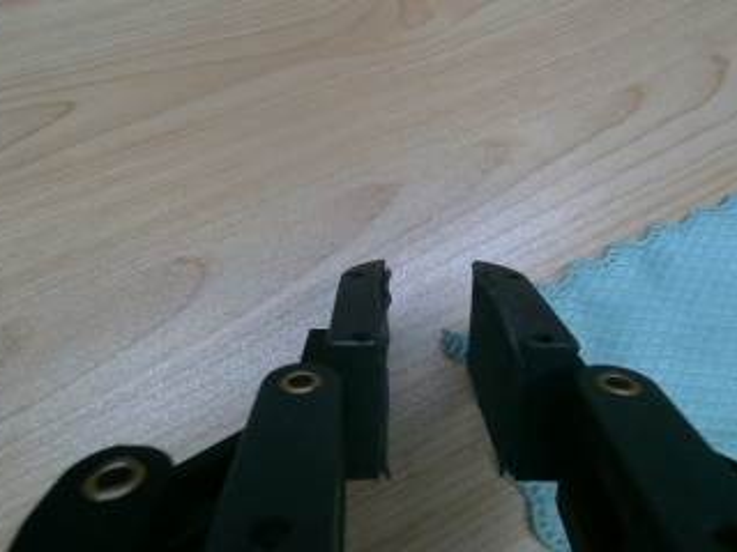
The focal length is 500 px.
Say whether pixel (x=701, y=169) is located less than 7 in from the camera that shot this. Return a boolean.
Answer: true
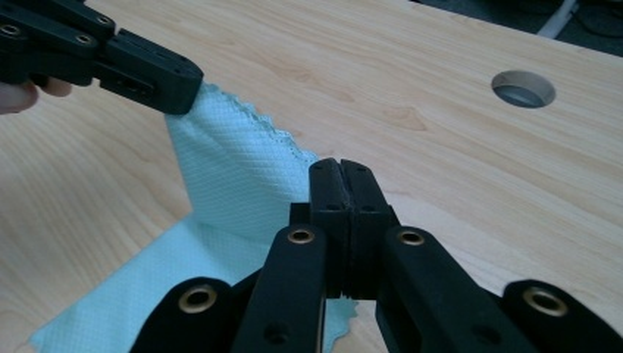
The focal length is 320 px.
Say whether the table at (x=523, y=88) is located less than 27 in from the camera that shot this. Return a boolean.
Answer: true
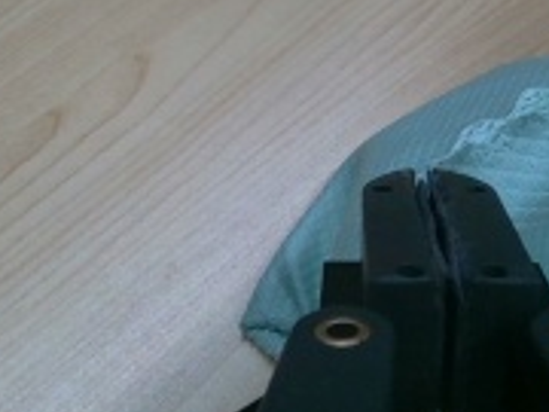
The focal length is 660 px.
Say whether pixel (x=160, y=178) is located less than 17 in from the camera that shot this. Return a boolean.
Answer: true
